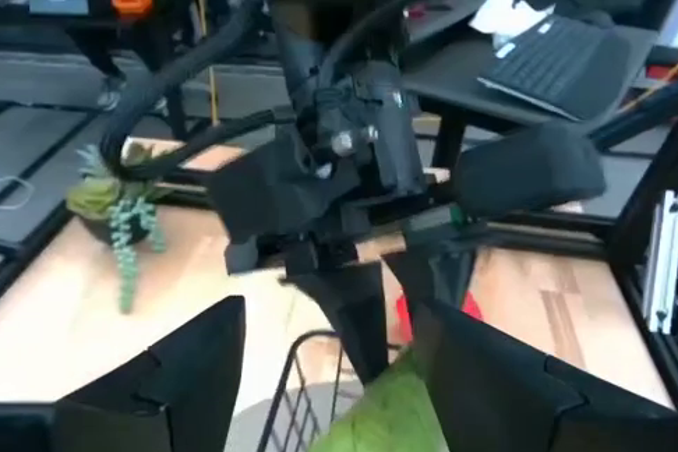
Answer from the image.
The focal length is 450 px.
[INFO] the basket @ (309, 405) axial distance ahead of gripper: 25 centimeters
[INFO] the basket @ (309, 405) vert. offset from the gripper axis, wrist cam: down by 23 centimeters
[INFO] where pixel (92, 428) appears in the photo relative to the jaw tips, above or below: below
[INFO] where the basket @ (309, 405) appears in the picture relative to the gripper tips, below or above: below
